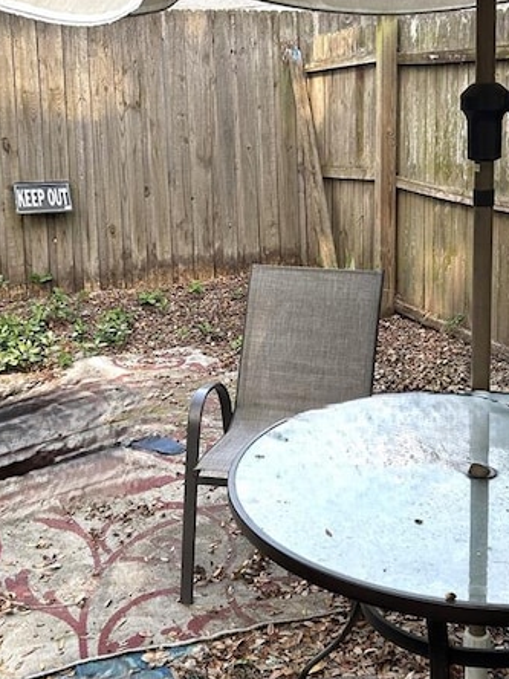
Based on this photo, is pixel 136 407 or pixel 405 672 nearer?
pixel 405 672

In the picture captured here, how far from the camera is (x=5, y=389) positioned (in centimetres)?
460

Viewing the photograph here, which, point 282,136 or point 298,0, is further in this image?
point 282,136

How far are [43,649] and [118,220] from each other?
13.9 feet

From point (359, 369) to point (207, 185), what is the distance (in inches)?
145

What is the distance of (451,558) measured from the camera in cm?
148

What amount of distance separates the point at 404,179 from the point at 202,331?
167 centimetres

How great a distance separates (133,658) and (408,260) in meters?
3.74

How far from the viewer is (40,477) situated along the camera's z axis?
3536 millimetres

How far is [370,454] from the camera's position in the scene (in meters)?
1.92

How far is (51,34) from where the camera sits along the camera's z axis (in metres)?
5.83

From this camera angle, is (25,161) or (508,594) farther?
(25,161)

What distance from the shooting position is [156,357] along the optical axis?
5179 mm

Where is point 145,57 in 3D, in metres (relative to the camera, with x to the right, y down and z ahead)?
(-0.80, -2.07, 6.06)

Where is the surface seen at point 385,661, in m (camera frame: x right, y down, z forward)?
(0.35, 0.86, 2.34)

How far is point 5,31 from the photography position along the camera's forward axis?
567 centimetres

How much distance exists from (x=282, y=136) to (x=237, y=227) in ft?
2.59

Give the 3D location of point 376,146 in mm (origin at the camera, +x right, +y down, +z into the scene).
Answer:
(820, -1298, 5562)

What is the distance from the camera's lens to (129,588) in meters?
2.72

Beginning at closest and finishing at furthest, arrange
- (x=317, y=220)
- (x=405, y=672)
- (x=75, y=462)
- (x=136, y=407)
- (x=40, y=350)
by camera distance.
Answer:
(x=405, y=672) < (x=75, y=462) < (x=136, y=407) < (x=40, y=350) < (x=317, y=220)

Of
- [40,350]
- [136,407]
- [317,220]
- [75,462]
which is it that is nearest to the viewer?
[75,462]

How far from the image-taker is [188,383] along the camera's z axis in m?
4.65

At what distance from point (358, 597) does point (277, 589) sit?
1.34 meters
